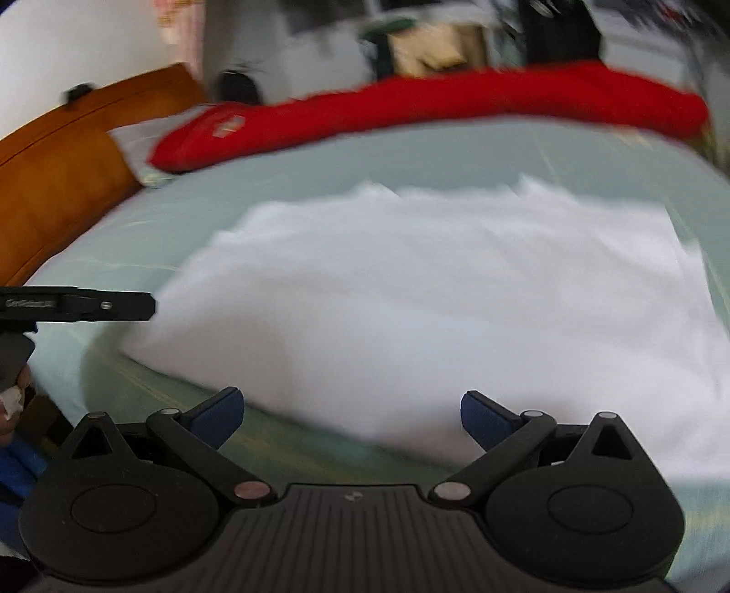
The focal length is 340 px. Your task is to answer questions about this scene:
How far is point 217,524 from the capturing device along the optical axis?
1.79 inches

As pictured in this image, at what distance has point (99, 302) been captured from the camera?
0.218 meters

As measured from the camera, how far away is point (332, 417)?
0.562 feet

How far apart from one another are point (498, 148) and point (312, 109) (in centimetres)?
52.3

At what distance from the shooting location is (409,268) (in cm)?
24.1

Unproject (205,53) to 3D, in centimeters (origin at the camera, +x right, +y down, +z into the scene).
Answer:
(-85.8, -147.9, 135.9)

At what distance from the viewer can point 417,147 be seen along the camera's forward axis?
1.708 ft

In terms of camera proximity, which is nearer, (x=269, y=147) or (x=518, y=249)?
(x=518, y=249)

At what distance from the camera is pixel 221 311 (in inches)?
10.40

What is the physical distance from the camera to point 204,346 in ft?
0.778

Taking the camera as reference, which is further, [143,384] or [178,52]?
[178,52]

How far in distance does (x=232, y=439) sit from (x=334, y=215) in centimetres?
25.0

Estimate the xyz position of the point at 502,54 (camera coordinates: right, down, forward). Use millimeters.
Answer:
(789, -1391, 1294)

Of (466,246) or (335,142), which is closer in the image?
(466,246)

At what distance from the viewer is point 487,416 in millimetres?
106

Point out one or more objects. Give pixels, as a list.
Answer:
- wooden headboard (59,182)

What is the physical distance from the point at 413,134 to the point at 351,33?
6.445ft

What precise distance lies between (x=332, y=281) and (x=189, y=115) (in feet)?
4.850
